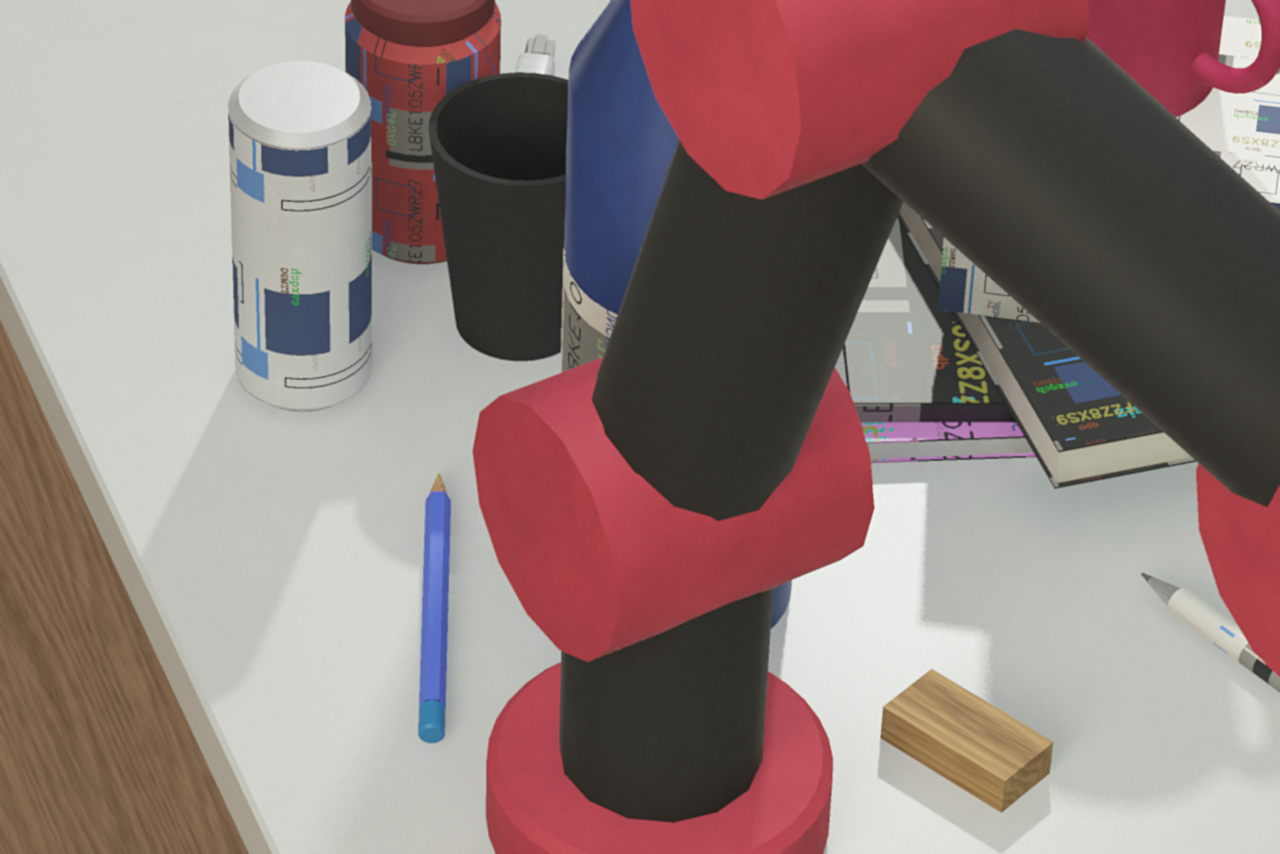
Operator: What's the depth to the pencil @ x=434, y=615? Report lengths in centimetres. Answer in JSON.
Robot: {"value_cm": 187}
Operator: I'd like the distance from the camera to the cup @ x=504, y=210. Report lengths in centimetres. Answer in JSON.
Robot: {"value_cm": 194}
Operator: What's the distance to the can @ x=301, y=234 from the camera position? Report lengths in centimetres. Answer in JSON.
Robot: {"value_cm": 191}
